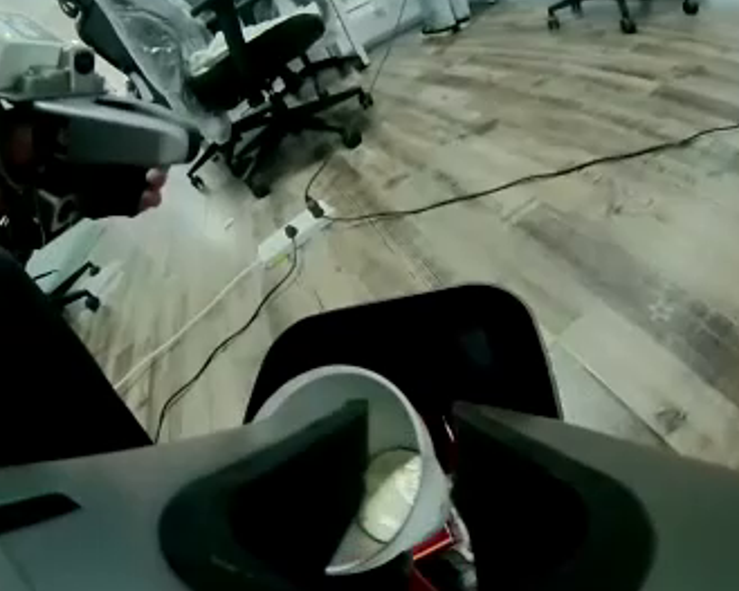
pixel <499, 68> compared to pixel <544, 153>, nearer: Pixel <544, 153>
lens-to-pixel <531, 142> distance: 28.2 in
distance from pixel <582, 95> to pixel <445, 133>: 16.3 in
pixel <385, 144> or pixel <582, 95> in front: Pixel <582, 95>
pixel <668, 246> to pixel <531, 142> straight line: 16.7 in
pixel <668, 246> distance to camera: 16.7 in
